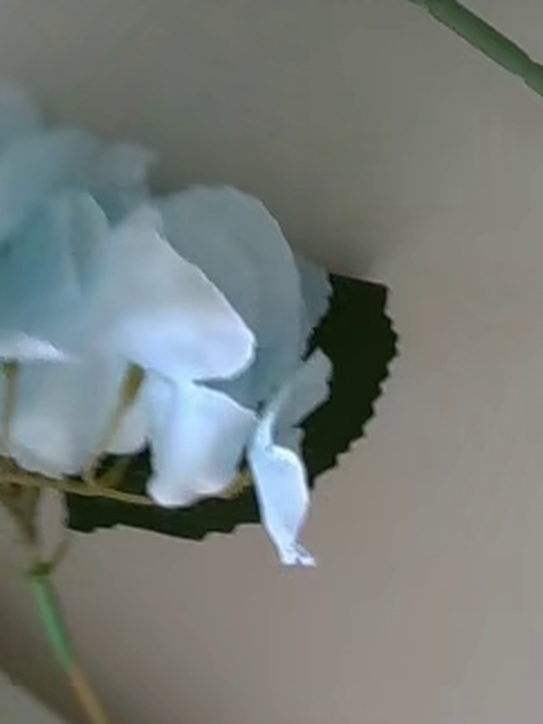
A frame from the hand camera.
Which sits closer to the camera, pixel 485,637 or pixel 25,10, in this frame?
pixel 25,10
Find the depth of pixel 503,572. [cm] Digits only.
29.5
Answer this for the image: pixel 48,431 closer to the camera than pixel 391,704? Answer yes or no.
Yes.
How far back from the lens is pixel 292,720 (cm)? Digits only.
31.3
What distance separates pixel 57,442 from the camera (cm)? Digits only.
17.7
